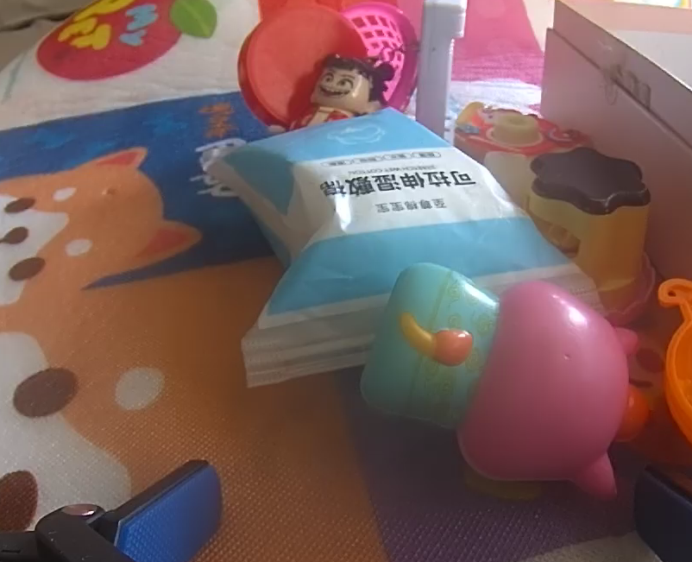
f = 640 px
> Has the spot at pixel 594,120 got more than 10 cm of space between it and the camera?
Yes
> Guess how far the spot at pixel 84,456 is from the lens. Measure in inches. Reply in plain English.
The distance between the lens and the spot at pixel 84,456 is 6.6 in.
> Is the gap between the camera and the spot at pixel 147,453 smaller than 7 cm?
No
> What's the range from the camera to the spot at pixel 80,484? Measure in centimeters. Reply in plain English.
The z-distance from the camera to the spot at pixel 80,484 is 16.1 cm.
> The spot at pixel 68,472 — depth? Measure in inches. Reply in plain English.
From the lens, the spot at pixel 68,472 is about 6.4 in away.
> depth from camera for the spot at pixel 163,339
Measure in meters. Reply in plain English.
The distance between the lens and the spot at pixel 163,339 is 0.208 m.
